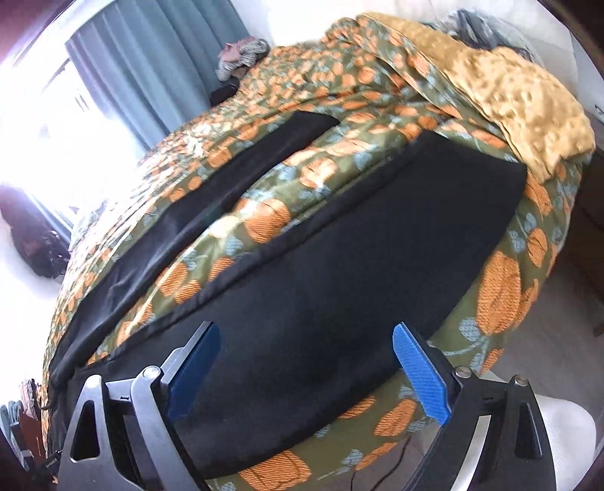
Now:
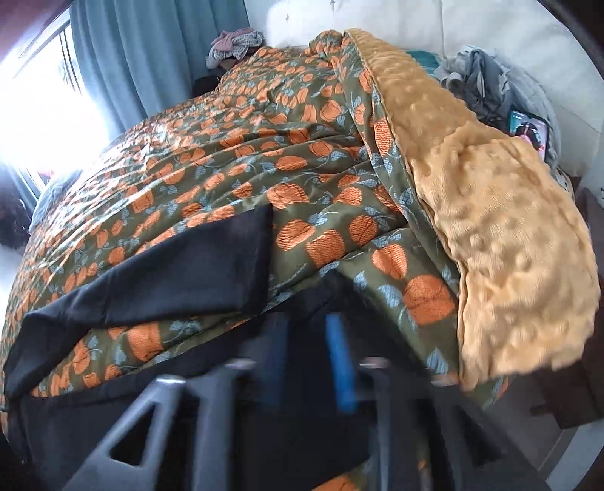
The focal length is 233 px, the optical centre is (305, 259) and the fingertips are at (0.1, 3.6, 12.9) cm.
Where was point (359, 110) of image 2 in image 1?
[396, 59]
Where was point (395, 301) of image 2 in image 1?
[469, 138]
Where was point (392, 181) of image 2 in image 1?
[437, 86]
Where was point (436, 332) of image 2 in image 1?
[501, 150]
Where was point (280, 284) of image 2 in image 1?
[386, 148]
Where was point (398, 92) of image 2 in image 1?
[421, 39]
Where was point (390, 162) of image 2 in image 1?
[431, 76]
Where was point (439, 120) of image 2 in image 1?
[451, 48]
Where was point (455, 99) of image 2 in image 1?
[457, 41]
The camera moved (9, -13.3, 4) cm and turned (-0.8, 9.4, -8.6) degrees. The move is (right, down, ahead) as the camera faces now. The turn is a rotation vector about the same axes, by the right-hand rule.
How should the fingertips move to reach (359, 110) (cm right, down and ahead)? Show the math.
Same point in image 1: (396, 59)
Lens distortion: too large to triangulate
Depth by eye ~ 23.5 cm
Right of the camera ~ 6.5 cm
Down from the camera ~ -18.1 cm
Offset = (right, down, depth) - fingertips = (6.5, -18.1, 23.5) - (0.1, 3.6, 12.9) = (6.4, -21.7, 10.6) cm
If I closed now, would that point be between the fingertips? no
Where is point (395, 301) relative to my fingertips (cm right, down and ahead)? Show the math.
Same point in image 1: (469, 138)
Lens distortion: too large to triangulate
Depth by eye ~ 15.6 cm
Right of the camera ~ 6.4 cm
Down from the camera ~ 3.0 cm
Offset = (right, down, depth) - fingertips = (6.4, 3.0, 15.6) - (0.1, 3.6, 12.9) = (6.3, -0.6, 2.7) cm
If I closed now, would that point be between the fingertips? no
